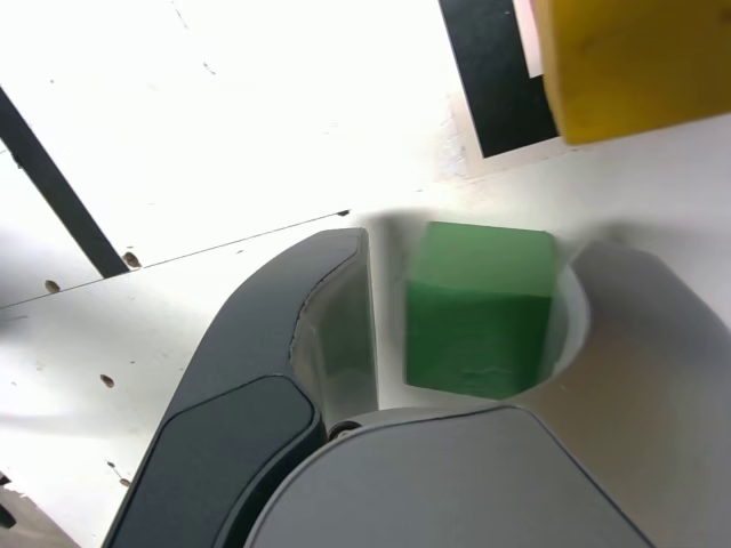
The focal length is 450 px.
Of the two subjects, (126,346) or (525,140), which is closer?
(525,140)

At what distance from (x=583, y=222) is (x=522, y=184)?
0.075 ft

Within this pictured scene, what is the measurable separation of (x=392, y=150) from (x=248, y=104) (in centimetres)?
5.2

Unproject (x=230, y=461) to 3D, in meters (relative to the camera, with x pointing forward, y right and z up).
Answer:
(0.063, -0.019, -0.026)

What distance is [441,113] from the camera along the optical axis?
0.444ft

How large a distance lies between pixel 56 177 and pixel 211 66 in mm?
99

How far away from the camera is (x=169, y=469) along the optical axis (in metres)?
0.063

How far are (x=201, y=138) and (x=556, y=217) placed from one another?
12.7 cm

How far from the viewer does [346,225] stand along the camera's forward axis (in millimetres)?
165

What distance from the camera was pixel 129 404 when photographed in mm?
274

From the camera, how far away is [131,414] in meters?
0.280

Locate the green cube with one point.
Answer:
(480, 308)

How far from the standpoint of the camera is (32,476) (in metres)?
0.380

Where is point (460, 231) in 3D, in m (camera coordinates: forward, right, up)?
(0.146, 0.032, 0.014)

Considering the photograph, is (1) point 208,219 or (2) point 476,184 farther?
(1) point 208,219

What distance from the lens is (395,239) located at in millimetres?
162

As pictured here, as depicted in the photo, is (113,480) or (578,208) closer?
(578,208)

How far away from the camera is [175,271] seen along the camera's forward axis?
0.202m
